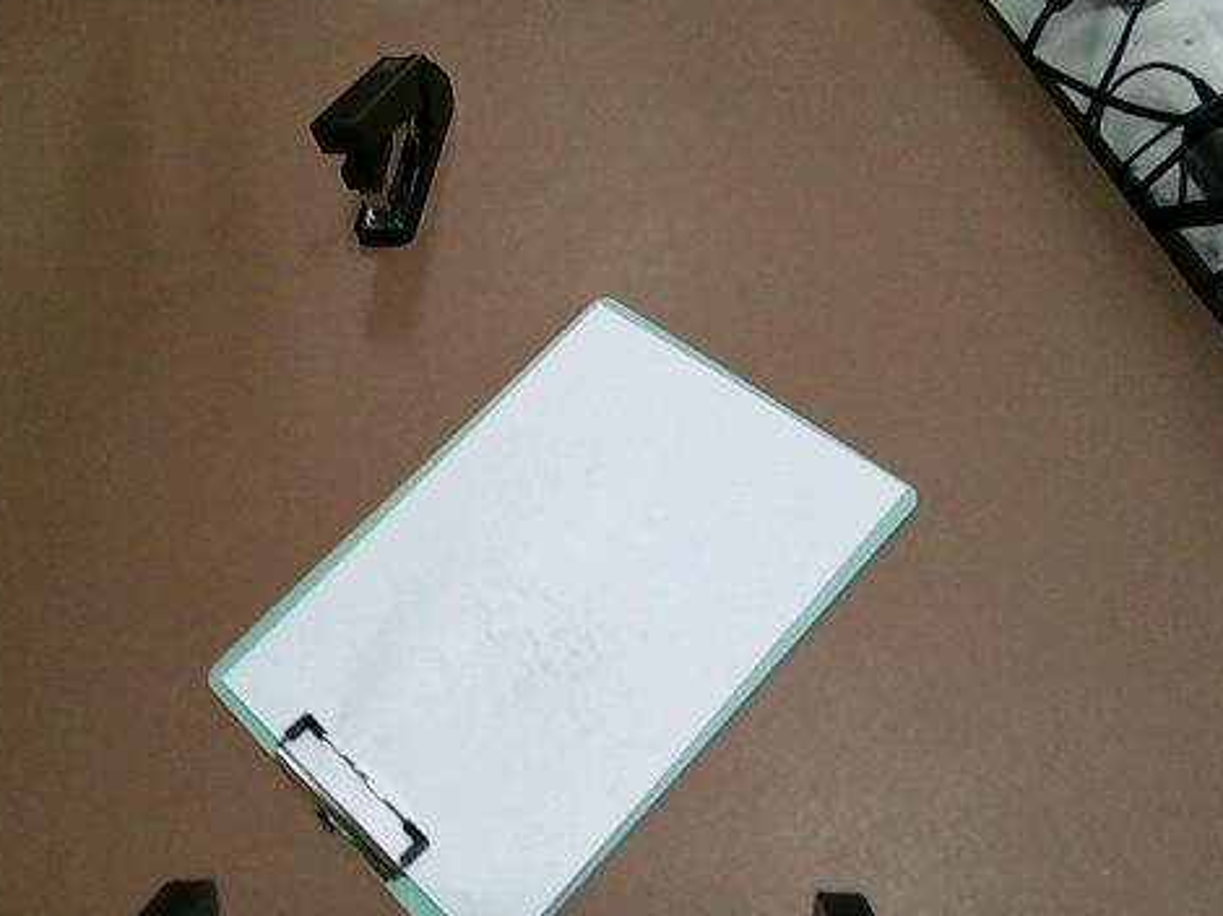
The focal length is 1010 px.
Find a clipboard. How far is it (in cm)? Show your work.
Position in the image: (500, 670)
Opposite edges: (346, 833), (748, 386)
Apparent span = sqrt((748 - 346)^2 + (833 - 386)^2) = 601 px
True span: about 30.6 cm
Depth = focal length * true span / apparent span = 1010 * 30.6 / 601 = 51.4 cm
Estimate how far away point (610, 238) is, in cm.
61.5
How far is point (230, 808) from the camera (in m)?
0.49
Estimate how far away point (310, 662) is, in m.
0.52
